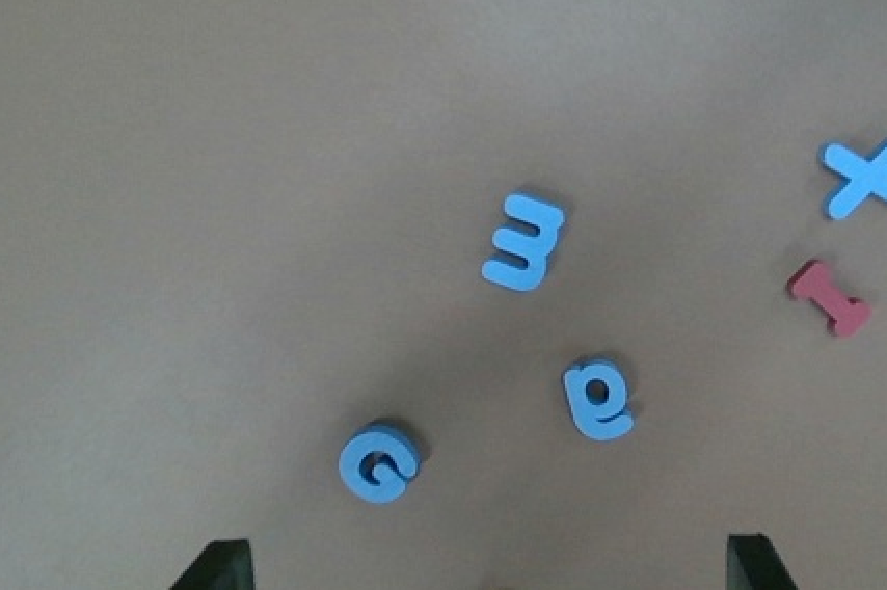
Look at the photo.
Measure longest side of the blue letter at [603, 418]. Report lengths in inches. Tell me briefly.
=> It measures roughly 1.3 inches.
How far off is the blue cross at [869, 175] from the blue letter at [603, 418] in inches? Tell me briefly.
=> About 5.6 inches apart.
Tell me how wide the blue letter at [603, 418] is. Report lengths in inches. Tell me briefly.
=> 0.9 inches or so.
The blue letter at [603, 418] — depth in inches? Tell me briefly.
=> It's about 13.0 inches away.
